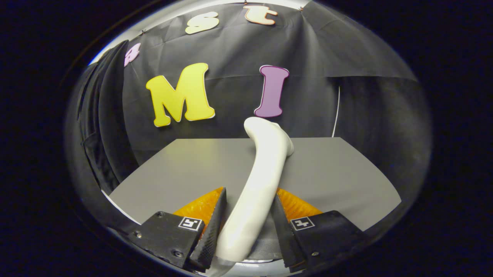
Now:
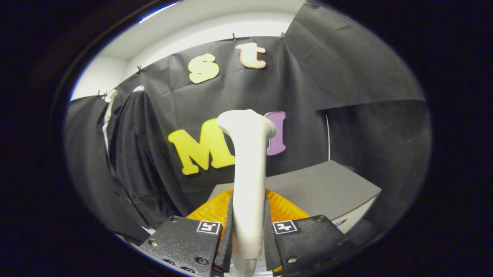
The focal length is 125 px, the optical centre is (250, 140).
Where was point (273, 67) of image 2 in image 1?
[282, 27]
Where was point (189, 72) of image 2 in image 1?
[187, 26]
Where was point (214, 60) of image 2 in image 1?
[216, 16]
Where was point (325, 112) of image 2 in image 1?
[338, 83]
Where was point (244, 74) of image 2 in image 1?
[246, 27]
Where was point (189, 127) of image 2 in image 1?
[169, 73]
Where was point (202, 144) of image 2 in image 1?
[179, 90]
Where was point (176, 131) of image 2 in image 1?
[156, 77]
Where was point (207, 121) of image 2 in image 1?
[189, 66]
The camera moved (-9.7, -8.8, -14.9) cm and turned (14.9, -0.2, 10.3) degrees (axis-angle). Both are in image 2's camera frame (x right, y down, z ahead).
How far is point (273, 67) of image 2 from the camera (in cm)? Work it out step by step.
Same point in image 1: (282, 27)
Lens distortion: too large to triangulate
Depth by eye ≈ 62.5 cm
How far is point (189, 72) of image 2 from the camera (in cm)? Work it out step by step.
Same point in image 1: (187, 26)
Lens distortion: too large to triangulate
Depth by eye ≈ 60.6 cm
